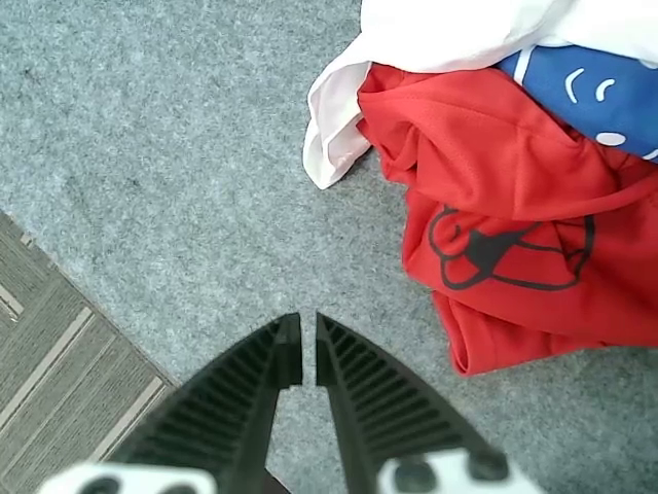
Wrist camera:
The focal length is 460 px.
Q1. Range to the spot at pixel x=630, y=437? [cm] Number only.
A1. 24.4

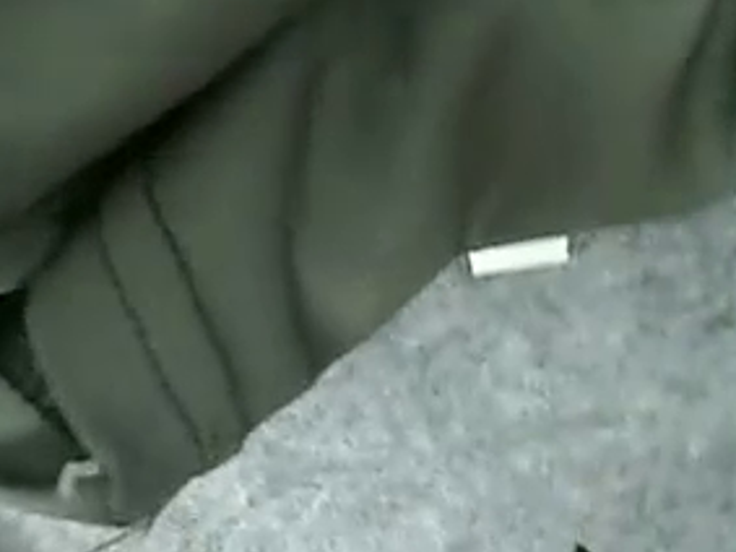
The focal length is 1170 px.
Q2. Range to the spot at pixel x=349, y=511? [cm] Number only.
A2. 17.9

